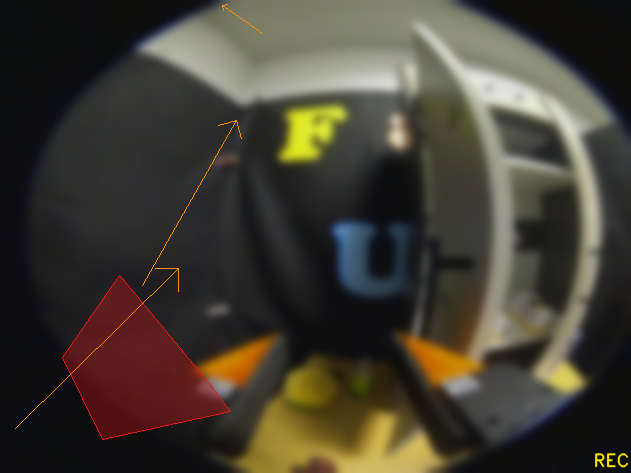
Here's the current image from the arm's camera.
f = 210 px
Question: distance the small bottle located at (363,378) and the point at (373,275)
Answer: Roughly 44.3 cm

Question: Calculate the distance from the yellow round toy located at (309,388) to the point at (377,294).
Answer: Roughly 48.1 cm

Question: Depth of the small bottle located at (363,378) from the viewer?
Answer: Roughly 51.0 cm

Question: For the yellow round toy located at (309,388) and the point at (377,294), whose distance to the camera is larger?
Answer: The point at (377,294)

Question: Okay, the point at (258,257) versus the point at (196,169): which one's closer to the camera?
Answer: The point at (196,169)

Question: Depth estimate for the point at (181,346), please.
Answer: Roughly 55.7 cm

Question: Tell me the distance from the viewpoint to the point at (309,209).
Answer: Roughly 83.3 cm

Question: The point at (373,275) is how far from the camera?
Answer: Roughly 78.1 cm

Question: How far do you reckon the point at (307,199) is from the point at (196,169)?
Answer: Roughly 48.3 cm

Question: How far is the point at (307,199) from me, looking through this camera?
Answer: Roughly 83.5 cm

